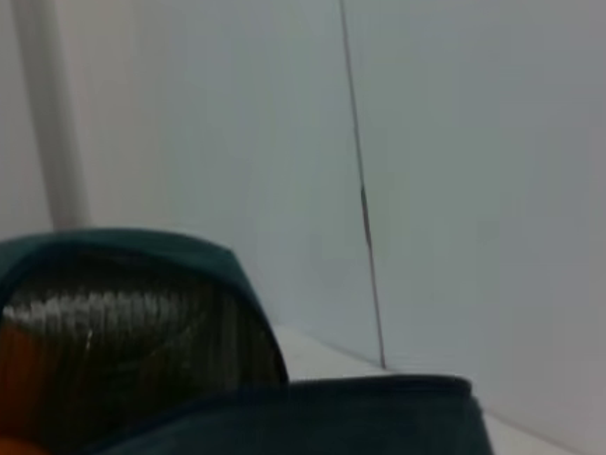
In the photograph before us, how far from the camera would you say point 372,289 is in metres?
0.602

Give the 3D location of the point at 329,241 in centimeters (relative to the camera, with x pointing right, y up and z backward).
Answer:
(2.0, -1.1, -64.2)

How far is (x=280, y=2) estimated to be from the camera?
0.616 meters

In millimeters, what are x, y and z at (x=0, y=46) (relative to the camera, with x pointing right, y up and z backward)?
(-464, 278, -1320)

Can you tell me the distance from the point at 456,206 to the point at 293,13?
0.201 m

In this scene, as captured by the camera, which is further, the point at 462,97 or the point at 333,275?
the point at 333,275

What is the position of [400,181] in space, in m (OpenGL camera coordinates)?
(0.063, 0.030, -0.540)

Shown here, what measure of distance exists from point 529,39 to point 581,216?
9.3 cm

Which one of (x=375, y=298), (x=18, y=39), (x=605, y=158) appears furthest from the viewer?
(x=18, y=39)

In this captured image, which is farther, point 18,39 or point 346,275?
point 18,39

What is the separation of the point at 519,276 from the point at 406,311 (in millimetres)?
115

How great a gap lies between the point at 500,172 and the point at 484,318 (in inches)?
3.75

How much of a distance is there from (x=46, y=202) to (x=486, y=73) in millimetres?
1062

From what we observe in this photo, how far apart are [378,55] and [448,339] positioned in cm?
18.6

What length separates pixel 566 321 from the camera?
453 millimetres

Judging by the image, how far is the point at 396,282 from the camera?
57.3 centimetres

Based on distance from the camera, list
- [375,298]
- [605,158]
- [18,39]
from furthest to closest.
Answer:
1. [18,39]
2. [375,298]
3. [605,158]

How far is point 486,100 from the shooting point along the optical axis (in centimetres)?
46.0

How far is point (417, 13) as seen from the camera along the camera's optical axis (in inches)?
19.23

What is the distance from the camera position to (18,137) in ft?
4.434

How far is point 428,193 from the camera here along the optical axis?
520mm

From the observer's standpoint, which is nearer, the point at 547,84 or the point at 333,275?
the point at 547,84

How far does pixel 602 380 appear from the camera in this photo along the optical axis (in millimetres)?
442
